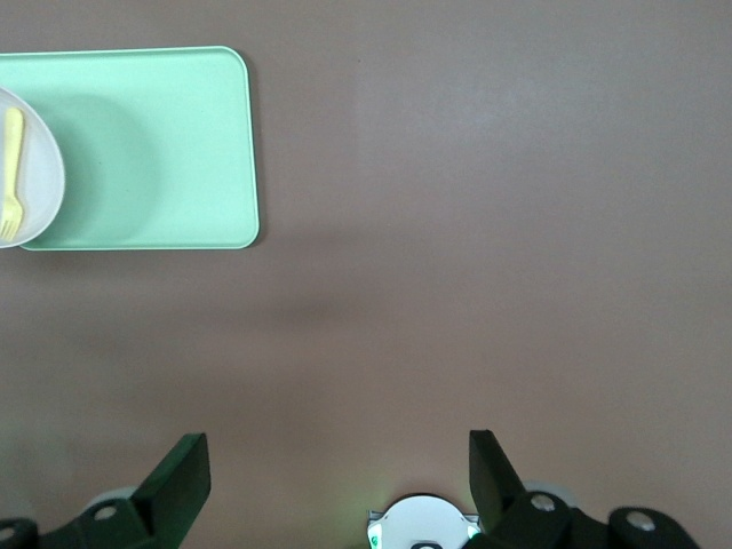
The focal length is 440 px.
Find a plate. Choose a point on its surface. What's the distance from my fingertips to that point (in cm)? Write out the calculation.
Where the fingertips would meet: at (339, 437), depth ≈ 16.4 cm
Plate: at (41, 162), depth ≈ 58.8 cm
Forward = object depth - fingertip depth = 58.8 - 16.4 = 42.4 cm
Right of the fingertips ≈ -42.8 cm
Down from the fingertips ≈ -21.2 cm
Distance = √(forward² + right² + down²) = √(42.4² + (-42.8)² + (-21.2)²) = 63.9 cm
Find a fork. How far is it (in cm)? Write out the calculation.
Pixel: (12, 233)
Edges: (11, 239), (16, 108)
Span in the image = √((16 - 11)² + (239 - 108)²) = 131 px
Physical span ≈ 16.9 cm
Depth = focal length · physical span / span in the image = 440 · 16.9 / 131 = 56.8 cm
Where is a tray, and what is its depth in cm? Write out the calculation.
Pixel: (151, 125)
Edges: (125, 50), (132, 248)
Span in the image = √((132 - 125)² + (248 - 50)²) = 198 px
Physical span ≈ 26.7 cm
Depth = focal length · physical span / span in the image = 440 · 26.7 / 198 = 59.3 cm
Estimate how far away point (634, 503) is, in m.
0.698
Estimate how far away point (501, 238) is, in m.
0.607
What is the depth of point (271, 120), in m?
0.589
